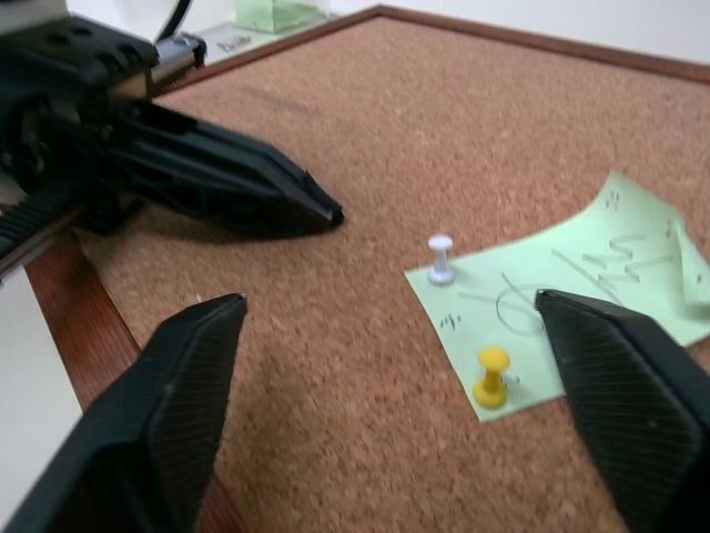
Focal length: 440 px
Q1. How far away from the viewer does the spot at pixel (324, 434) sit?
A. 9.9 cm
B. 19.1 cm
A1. A. 9.9 cm

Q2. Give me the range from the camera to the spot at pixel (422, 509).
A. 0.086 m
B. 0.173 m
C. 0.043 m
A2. A. 0.086 m

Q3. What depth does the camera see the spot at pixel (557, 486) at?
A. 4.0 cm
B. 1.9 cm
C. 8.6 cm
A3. C. 8.6 cm

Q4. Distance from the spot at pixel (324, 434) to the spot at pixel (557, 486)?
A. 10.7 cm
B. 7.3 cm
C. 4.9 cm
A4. C. 4.9 cm

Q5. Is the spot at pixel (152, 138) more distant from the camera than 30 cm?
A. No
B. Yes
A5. A. No

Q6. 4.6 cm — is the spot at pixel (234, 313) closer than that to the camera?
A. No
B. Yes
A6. A. No

